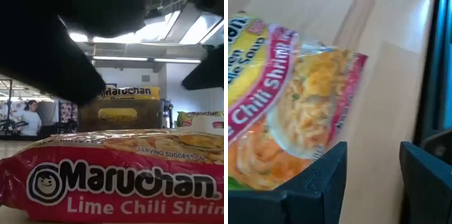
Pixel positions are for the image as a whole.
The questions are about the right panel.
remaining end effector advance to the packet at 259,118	2 cm
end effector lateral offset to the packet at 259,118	left: 7 cm
